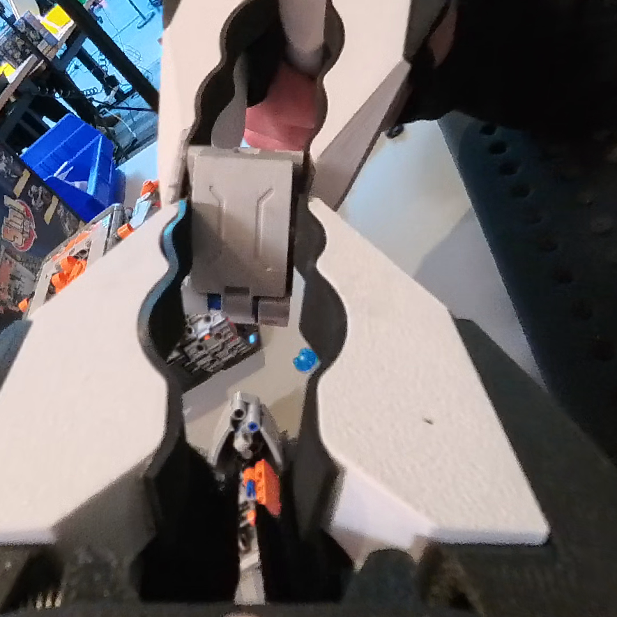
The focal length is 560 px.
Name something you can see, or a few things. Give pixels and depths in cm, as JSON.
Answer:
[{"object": "white tabletop", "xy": [439, 238], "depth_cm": 36.7}, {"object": "blue-pinned hinge", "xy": [240, 248], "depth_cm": 13.7}]

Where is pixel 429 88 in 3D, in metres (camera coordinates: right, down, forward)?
(0.061, -0.116, 0.290)

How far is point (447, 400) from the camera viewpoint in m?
0.083

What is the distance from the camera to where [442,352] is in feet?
0.297

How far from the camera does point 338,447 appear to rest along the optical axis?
0.075m

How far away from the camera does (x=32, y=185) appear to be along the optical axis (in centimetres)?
57.1

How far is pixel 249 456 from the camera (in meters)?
0.311

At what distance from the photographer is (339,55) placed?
0.169 meters

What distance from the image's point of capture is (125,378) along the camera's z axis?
0.264ft

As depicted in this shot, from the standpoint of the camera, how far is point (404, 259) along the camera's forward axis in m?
0.373

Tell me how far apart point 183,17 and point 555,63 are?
8.51 inches

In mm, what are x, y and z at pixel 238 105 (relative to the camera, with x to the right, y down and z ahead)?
(-27, -77, 202)
